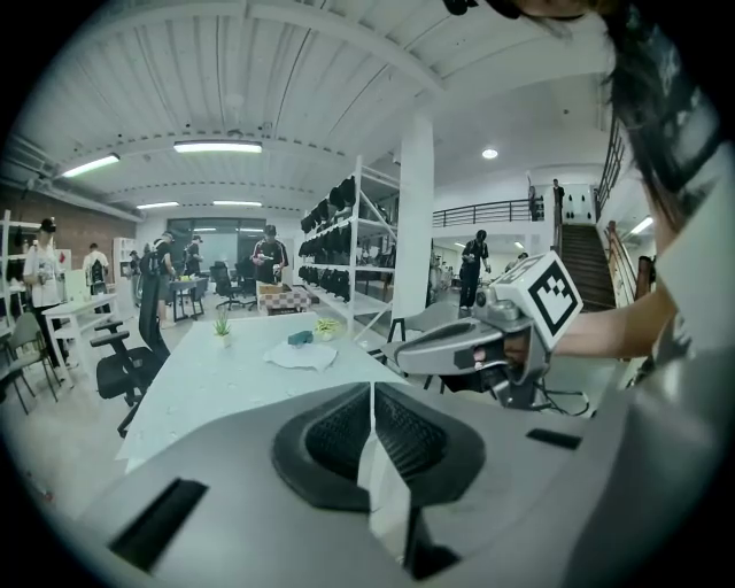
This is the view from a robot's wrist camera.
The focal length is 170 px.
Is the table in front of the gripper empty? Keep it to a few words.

No, there are items on it.

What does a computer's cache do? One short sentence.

It keeps often-used data close by so it can be read faster.

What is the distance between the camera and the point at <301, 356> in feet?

~1.6 feet

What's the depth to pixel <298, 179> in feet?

~10.9 feet

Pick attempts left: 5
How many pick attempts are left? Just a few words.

5 pick attempts

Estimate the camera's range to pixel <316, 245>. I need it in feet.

~7.1 feet

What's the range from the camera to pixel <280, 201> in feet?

~14.3 feet

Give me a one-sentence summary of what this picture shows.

A fisheye view over a gripper shows a pale table with small plants and a blue-green item on something white, in a big white workshop with shelves, chairs and several people.

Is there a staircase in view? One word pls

Yes

